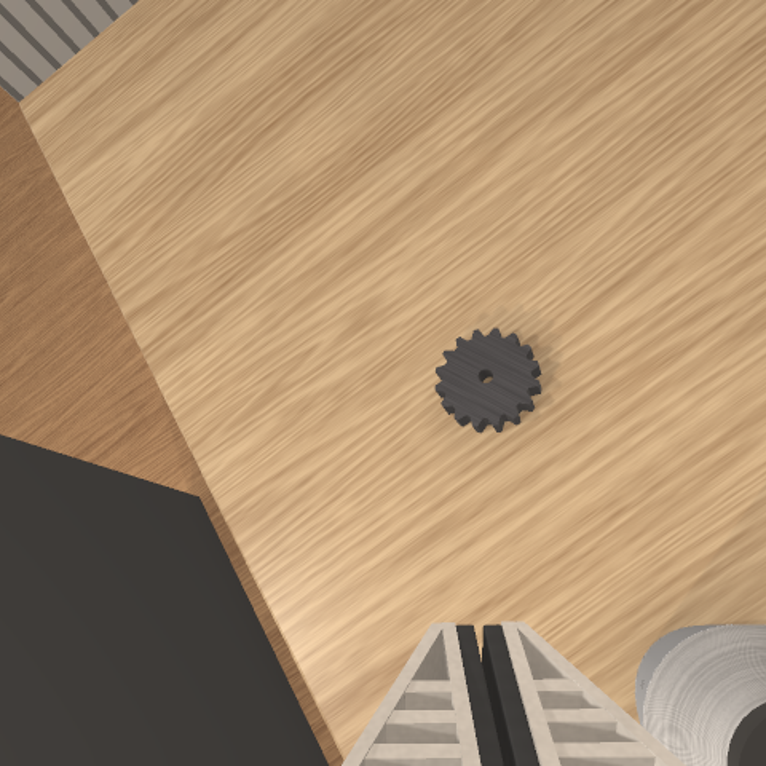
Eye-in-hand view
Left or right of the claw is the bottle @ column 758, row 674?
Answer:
Right.
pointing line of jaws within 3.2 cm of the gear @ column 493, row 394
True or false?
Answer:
False.
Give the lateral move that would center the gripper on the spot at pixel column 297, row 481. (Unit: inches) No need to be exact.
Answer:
Left: 2 in.
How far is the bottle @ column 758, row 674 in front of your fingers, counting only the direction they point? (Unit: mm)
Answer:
55 mm.
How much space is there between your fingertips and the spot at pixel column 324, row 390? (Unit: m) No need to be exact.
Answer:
0.29 m.
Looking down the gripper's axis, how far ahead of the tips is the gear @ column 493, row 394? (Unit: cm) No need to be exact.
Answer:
24 cm.
